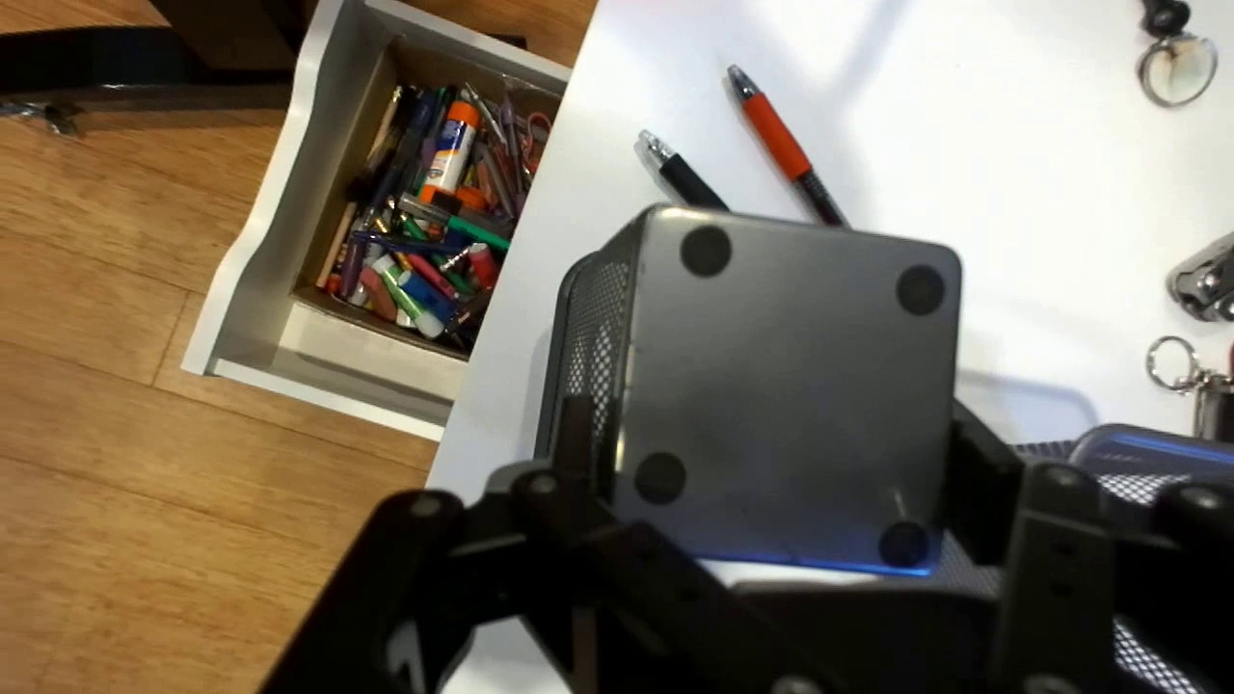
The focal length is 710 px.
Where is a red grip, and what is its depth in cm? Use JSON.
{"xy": [777, 138], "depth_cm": 29.9}
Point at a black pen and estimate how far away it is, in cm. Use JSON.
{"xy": [679, 174], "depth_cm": 29.2}
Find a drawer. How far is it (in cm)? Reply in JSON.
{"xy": [272, 343], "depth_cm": 62.8}
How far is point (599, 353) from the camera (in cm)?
15.5
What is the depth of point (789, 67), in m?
0.309
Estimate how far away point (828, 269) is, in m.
0.138
